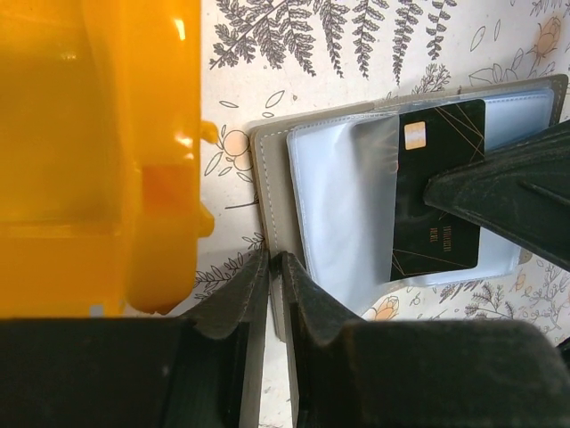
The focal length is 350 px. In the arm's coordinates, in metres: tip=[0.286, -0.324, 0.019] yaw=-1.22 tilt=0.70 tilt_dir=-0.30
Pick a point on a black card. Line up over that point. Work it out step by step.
Black card: pixel (442, 138)
Spot straight below the gripper: (273, 258)
Gap right in the picture: about 0.071 m
Gap up in the picture: about 0.049 m
Picture right, in the arm's axes = (cos(yaw), sin(yaw)) = (cos(-1.22), sin(-1.22)) = (0.344, -0.939)
Picture up, in the arm's axes = (-sin(yaw), cos(yaw)) = (0.939, 0.344)
Move = gap right * picture right + gap up * picture up = 0.071 * (0.344, -0.939) + 0.049 * (0.939, 0.344) = (0.070, -0.050) m
New position = tip + move = (0.286, -0.324) + (0.070, -0.050) = (0.356, -0.374) m
Length of the move = sqrt(0.070^2 + (-0.050)^2) = 0.086 m
Already lined up (within 0.02 m)? 0.086 >= 0.02, so no
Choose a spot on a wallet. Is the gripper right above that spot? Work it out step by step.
Wallet: pixel (327, 174)
Spot straight below the gripper: (273, 258)
Gap right in the picture: about 0.023 m
Gap up in the picture: about 0.035 m
Picture right, in the arm's axes = (cos(yaw), sin(yaw)) = (cos(-1.22), sin(-1.22)) = (0.344, -0.939)
Picture up, in the arm's axes = (-sin(yaw), cos(yaw)) = (0.939, 0.344)
Move = gap right * picture right + gap up * picture up = 0.023 * (0.344, -0.939) + 0.035 * (0.939, 0.344) = (0.041, -0.010) m
New position = tip + move = (0.286, -0.324) + (0.041, -0.010) = (0.327, -0.334) m
Length of the move = sqrt(0.041^2 + (-0.010)^2) = 0.042 m
Lined up (within 0.02 m)? 0.042 >= 0.02, so no
